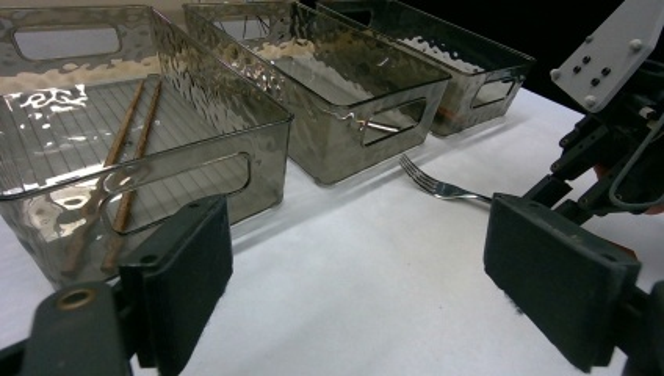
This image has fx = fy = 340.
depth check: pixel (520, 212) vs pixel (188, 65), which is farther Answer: Pixel (188, 65)
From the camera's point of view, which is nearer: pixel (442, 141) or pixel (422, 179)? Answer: Pixel (422, 179)
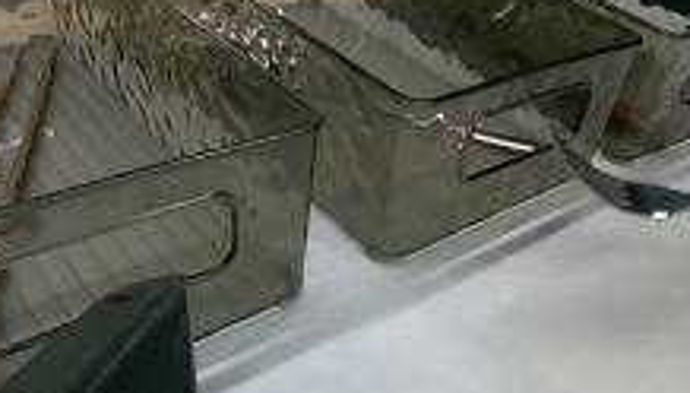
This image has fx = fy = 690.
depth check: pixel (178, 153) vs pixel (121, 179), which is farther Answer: Pixel (178, 153)
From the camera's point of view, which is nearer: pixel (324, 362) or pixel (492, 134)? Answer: Pixel (324, 362)
